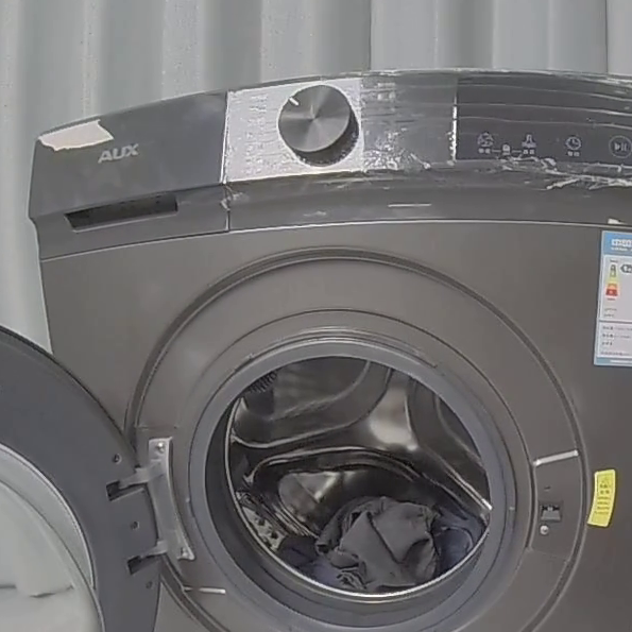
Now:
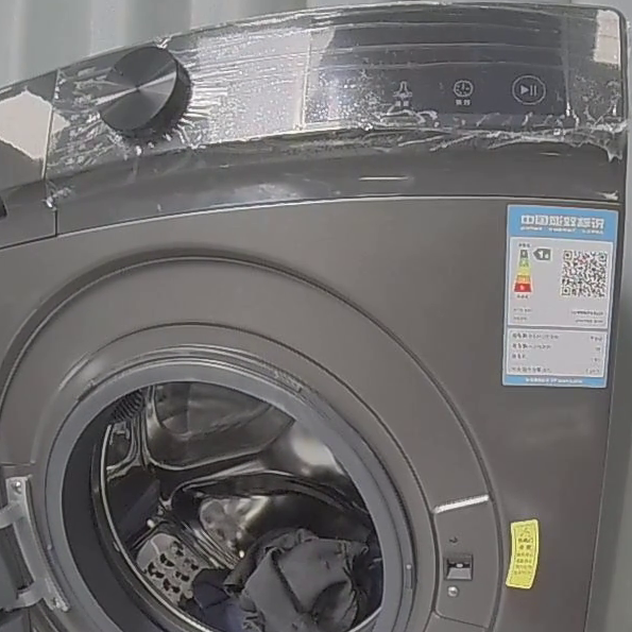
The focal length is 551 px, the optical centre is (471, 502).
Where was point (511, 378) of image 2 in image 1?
[600, 359]
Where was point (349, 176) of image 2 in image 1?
[483, 203]
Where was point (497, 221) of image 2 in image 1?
[594, 242]
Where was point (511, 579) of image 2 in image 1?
[592, 518]
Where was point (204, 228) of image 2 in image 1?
[364, 235]
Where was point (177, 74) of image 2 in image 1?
[349, 111]
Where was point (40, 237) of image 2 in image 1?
[212, 232]
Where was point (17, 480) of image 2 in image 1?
[160, 441]
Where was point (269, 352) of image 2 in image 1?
[409, 335]
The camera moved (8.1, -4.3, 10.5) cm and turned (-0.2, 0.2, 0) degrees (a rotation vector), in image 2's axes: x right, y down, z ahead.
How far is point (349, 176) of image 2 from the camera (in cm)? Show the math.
In image 1: (483, 203)
Lens distortion: too large to triangulate
Estimated depth: about 29.0 cm
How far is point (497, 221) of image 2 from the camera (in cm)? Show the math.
In image 1: (594, 242)
Lens distortion: too large to triangulate
Estimated depth: about 30.1 cm
